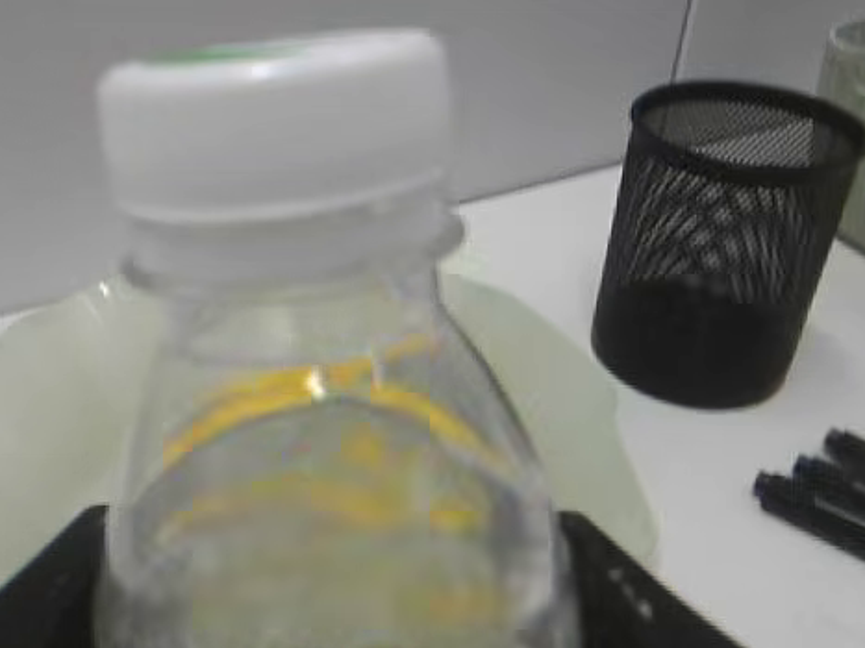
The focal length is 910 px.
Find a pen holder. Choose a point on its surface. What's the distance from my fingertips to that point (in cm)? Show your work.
Where the fingertips would meet: pixel (332, 598), depth ~ 12.0 cm
Pen holder: pixel (741, 169), depth ~ 30.6 cm
Forward = object depth - fingertip depth = 30.6 - 12.0 = 18.6 cm
Right of the fingertips ~ 14.1 cm
Down from the fingertips ~ -8.9 cm
Distance = sqrt(forward**2 + right**2 + down**2) = sqrt(18.6**2 + 14.1**2 + (-8.9)**2) = 25.0 cm
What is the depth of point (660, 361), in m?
0.354
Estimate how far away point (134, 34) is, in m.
0.385
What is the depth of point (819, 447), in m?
0.337
